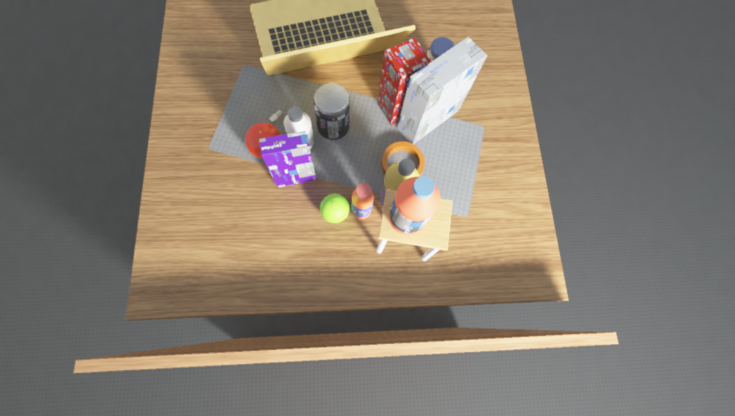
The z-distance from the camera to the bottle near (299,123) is 81 cm.
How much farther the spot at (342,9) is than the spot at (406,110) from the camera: 18 cm.
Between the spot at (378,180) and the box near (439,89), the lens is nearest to the box near (439,89).
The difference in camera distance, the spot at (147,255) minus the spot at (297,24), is -17 cm.
